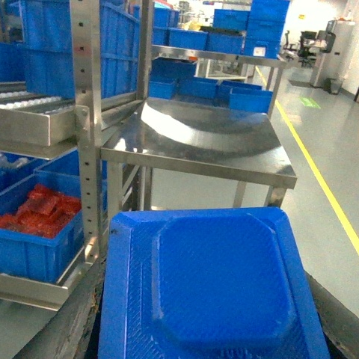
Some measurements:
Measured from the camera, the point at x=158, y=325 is 6.1 centimetres away.
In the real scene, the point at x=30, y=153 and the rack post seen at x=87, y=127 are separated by 16.3 centimetres, point to point.
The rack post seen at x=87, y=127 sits 78.8 centimetres from the camera.
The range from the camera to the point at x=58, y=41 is 107.7 centimetres.
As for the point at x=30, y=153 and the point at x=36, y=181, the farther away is the point at x=36, y=181.
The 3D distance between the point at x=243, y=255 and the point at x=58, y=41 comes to 121.6 centimetres.
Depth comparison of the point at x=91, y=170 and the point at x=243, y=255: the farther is the point at x=91, y=170.
